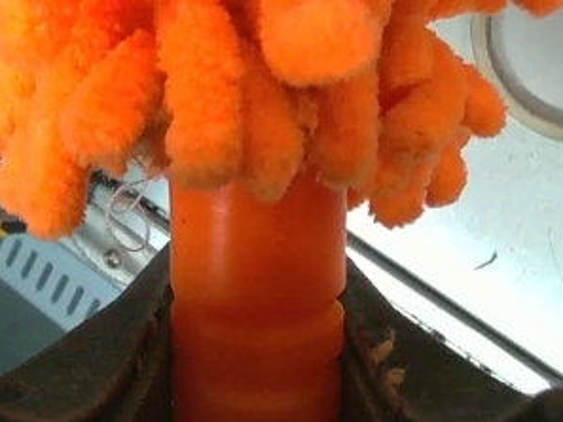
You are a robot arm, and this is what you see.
Am I right that the spot at pixel (x=218, y=413) is closer to the camera than the spot at pixel (x=196, y=21), or not? Yes or no?

no

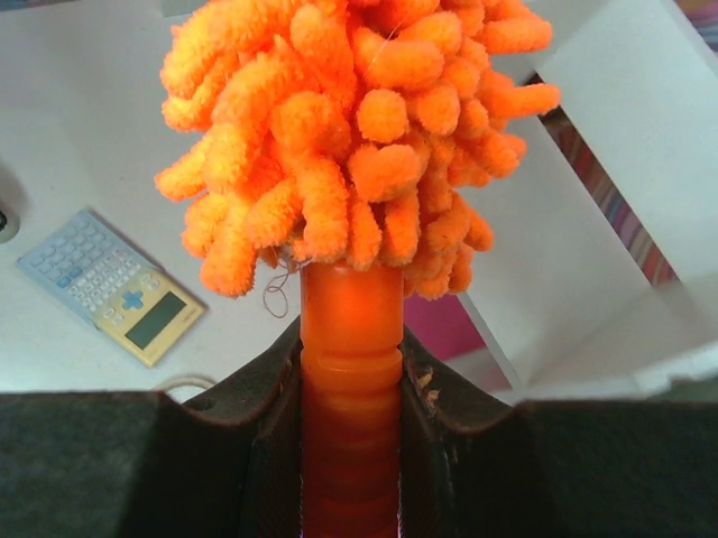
Am I right that the spot at pixel (x=358, y=168) is closer to the camera than the spot at pixel (x=198, y=337), or not? Yes or no?

yes

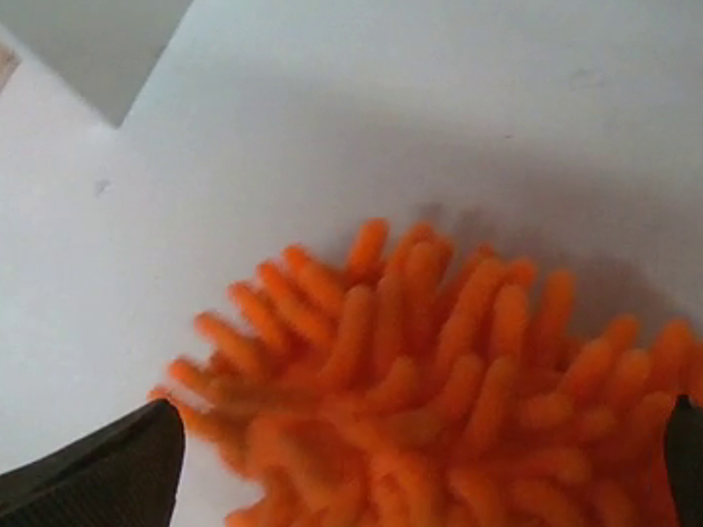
Am I right that the spot at pixel (x=232, y=362) is closer to the camera than the spot at pixel (x=156, y=75), or not? Yes or no?

yes

